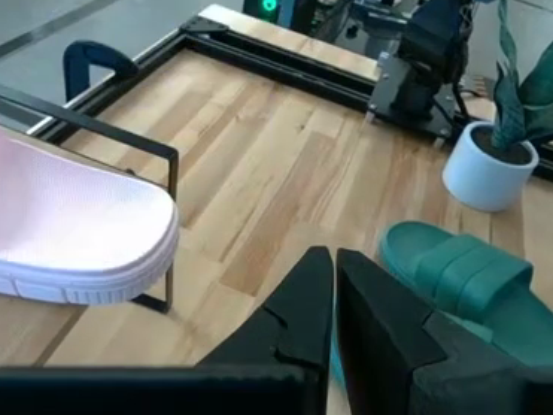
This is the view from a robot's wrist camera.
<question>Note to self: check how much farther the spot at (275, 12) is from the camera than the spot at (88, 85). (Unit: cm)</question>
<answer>My estimate is 155.0 cm.</answer>
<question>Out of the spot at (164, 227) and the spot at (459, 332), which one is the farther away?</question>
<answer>The spot at (164, 227) is the farther one.</answer>
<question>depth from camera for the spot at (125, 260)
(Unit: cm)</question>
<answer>Depth: 24.8 cm.</answer>
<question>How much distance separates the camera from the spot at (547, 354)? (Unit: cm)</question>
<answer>Roughly 41.9 cm from the viewpoint.</answer>
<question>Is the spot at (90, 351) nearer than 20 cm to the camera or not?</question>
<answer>No</answer>
